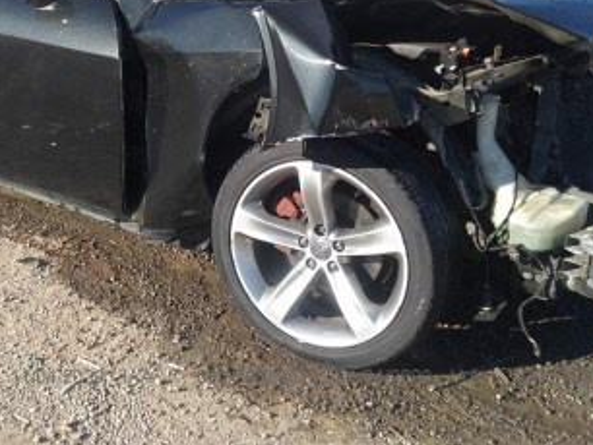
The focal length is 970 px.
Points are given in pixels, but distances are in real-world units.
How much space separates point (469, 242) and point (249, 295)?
74 cm

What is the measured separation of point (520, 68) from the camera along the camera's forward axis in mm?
3177

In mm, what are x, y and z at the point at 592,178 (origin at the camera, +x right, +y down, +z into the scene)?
(1010, -156, 3483)

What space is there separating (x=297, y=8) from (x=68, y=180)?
1.17 metres

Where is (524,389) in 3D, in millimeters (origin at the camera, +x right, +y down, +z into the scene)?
(717, 528, 3258)

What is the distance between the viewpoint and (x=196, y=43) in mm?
3166

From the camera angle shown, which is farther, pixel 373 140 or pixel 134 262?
pixel 134 262

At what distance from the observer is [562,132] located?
136 inches

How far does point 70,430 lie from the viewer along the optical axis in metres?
2.86

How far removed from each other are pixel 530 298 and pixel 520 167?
43cm

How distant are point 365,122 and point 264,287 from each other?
769 millimetres

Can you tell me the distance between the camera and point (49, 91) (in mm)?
3456

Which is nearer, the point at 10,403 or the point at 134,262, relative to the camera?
the point at 10,403

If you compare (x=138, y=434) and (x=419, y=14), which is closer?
(x=138, y=434)

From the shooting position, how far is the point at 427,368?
3320mm

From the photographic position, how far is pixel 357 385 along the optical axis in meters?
3.21

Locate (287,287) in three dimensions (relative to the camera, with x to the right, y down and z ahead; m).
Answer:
(-0.03, 0.21, 3.28)

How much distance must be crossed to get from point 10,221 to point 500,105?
222 cm

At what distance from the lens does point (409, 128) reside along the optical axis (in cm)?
317

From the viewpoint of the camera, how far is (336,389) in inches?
125

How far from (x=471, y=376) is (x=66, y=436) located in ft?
4.35
